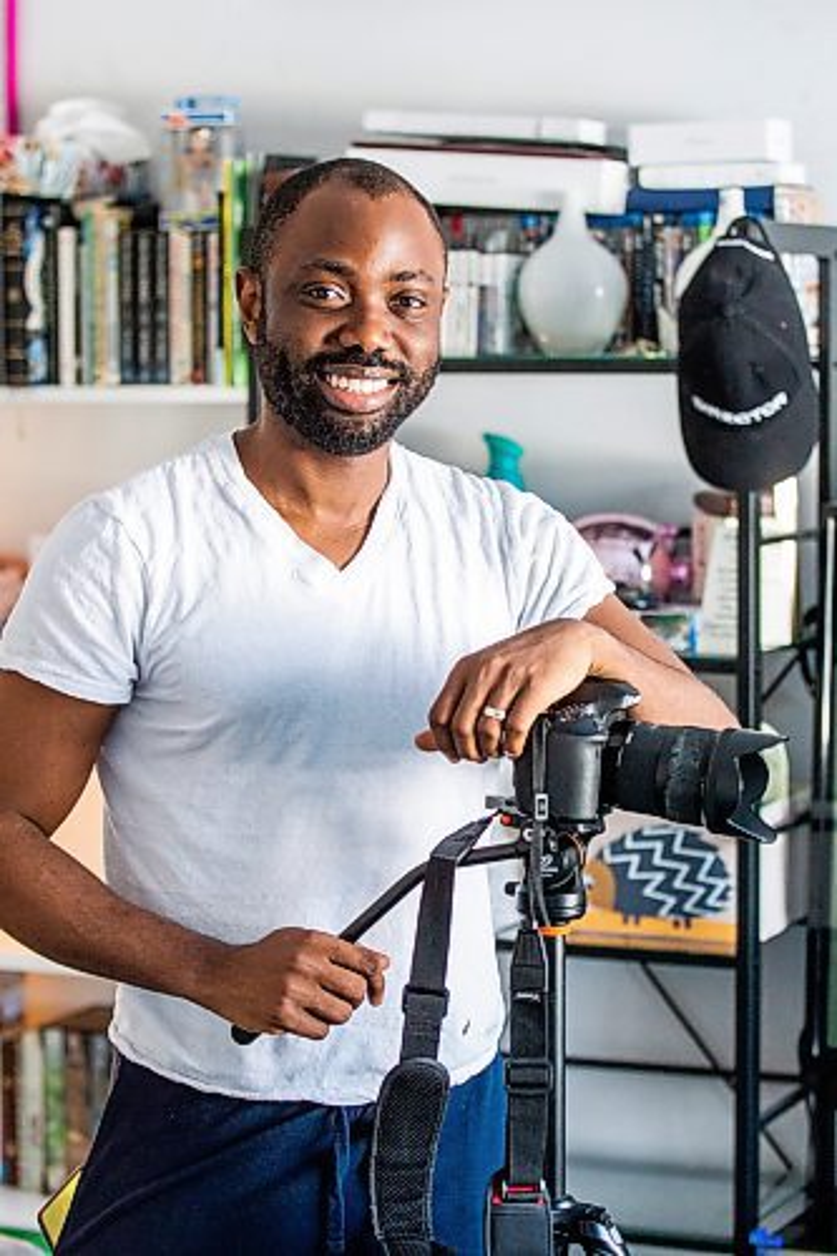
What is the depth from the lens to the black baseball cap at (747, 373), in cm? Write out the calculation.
Opposite edges: (738, 218), (763, 492)
Real size parallel to the image plane ≈ 26.6 cm
Apparent size = √((763 − 738)² + (492 − 218)²) = 275 px
Focal length ≈ 2340 px
Distance = focal length × real size / apparent size = 2340 × 26.6 / 275 = 226.3 cm
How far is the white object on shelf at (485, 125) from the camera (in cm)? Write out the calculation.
Opposite edges: (361, 122), (609, 131)
Real size parallel to the image plane ≈ 28.8 cm
Apparent size = √((609 − 361)² + (131 − 122)²) = 248 px
Distance = focal length × real size / apparent size = 2340 × 28.8 / 248 = 271.7 cm
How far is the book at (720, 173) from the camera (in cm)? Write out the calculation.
Opposite edges: (636, 179), (806, 173)
Real size parallel to the image plane ≈ 19.2 cm
Apparent size = √((806 − 636)² + (179 − 173)²) = 170 px
Distance = focal length × real size / apparent size = 2340 × 19.2 / 170 = 264.3 cm
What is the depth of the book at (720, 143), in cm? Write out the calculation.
Opposite edges: (627, 145), (793, 140)
Real size parallel to the image plane ≈ 18.7 cm
Apparent size = √((793 − 627)² + (145 − 140)²) = 166 px
Distance = focal length × real size / apparent size = 2340 × 18.7 / 166 = 263.6 cm
